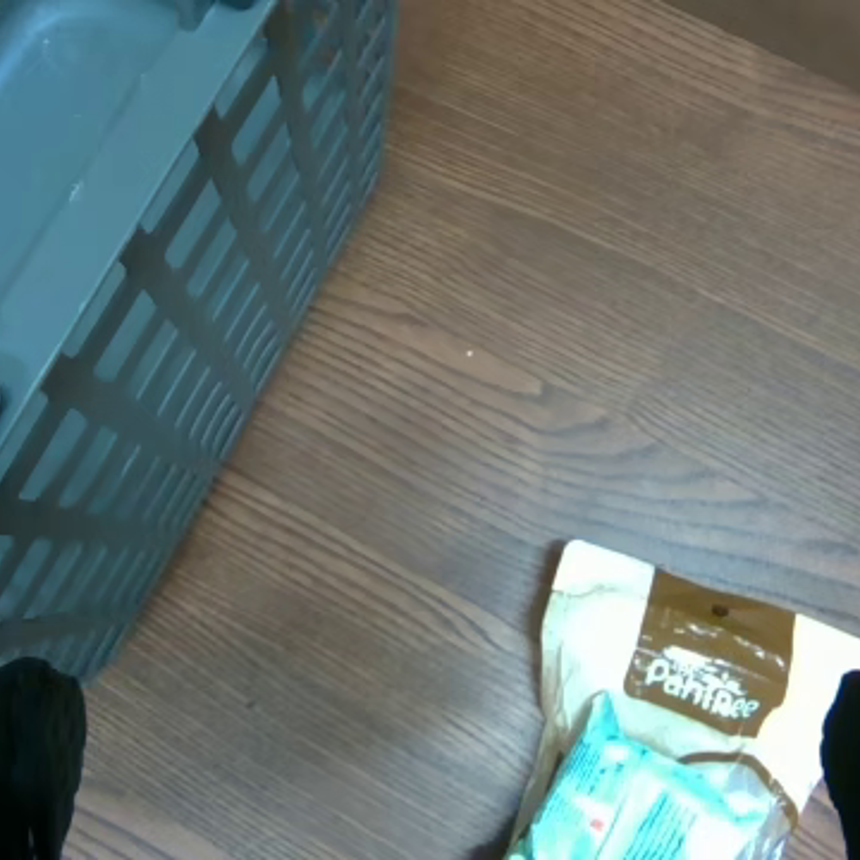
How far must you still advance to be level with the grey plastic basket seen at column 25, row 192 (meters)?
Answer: 0.371 m
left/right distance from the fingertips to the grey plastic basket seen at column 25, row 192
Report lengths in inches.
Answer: left 9.2 in
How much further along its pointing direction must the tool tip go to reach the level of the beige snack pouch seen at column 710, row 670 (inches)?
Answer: 7.9 in
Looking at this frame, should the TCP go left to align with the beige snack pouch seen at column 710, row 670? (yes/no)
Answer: no
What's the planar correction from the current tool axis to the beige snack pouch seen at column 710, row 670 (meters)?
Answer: right 0.122 m and down 0.182 m
